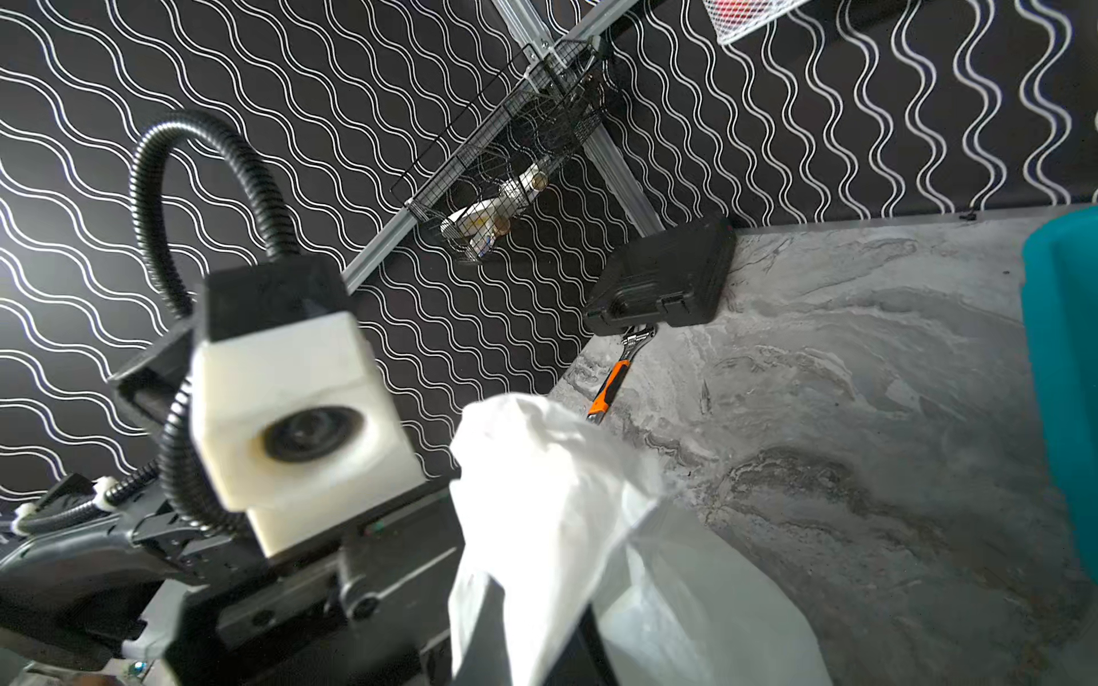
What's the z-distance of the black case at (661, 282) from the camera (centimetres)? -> ~62.7 cm
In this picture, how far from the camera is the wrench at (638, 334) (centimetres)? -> ~66.6 cm
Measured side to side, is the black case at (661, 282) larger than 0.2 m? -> yes
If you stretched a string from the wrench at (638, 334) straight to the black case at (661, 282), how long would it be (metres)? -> ~0.093 m
